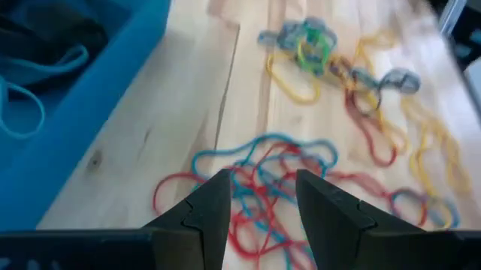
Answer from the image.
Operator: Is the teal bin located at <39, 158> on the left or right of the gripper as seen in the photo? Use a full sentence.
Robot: The teal bin located at <39, 158> is positioned to the gripper's left.
